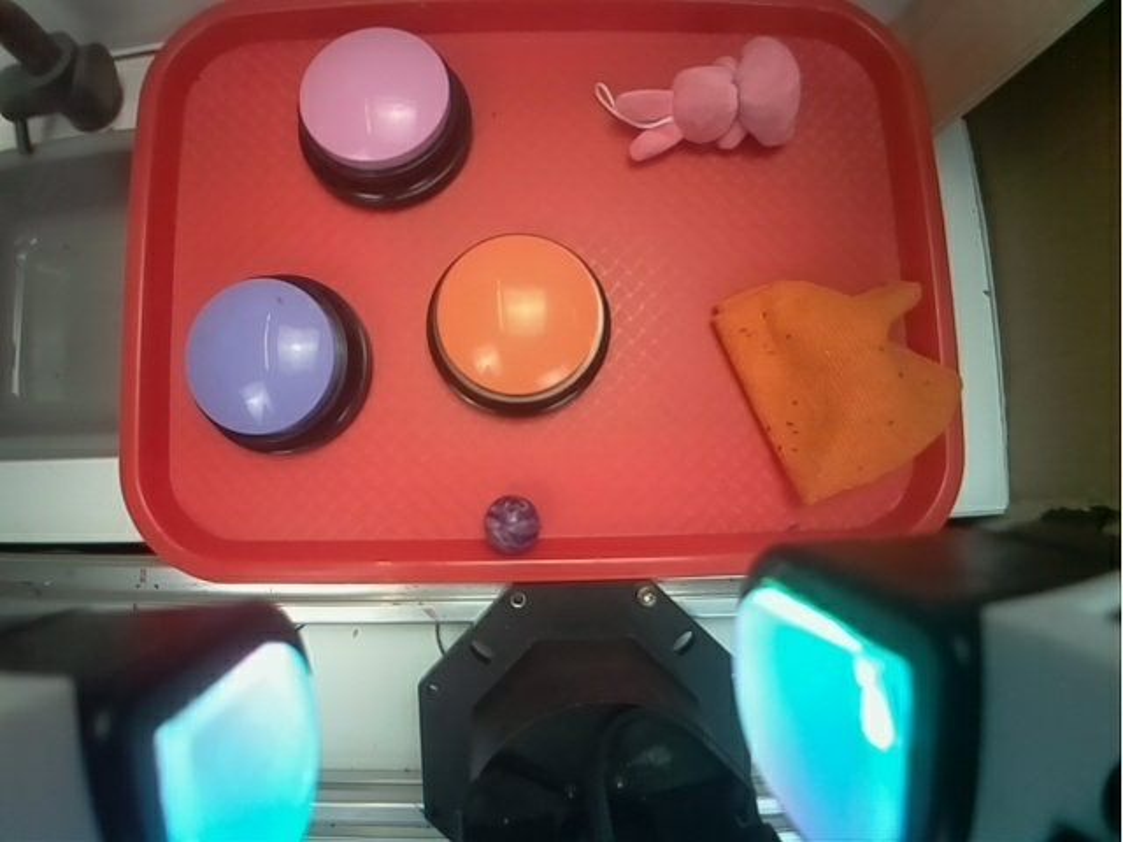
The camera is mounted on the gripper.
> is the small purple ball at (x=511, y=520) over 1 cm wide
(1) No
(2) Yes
(2) Yes
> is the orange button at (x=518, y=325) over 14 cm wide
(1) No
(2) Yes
(1) No
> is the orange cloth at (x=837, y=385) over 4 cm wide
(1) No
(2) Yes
(2) Yes
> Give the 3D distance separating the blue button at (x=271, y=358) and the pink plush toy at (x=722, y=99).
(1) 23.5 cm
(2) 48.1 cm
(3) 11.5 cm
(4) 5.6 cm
(1) 23.5 cm
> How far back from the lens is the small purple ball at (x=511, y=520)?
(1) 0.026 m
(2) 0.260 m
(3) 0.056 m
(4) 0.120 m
(2) 0.260 m
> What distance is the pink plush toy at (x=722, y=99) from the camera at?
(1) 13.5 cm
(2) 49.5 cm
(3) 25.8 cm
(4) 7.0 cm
(3) 25.8 cm
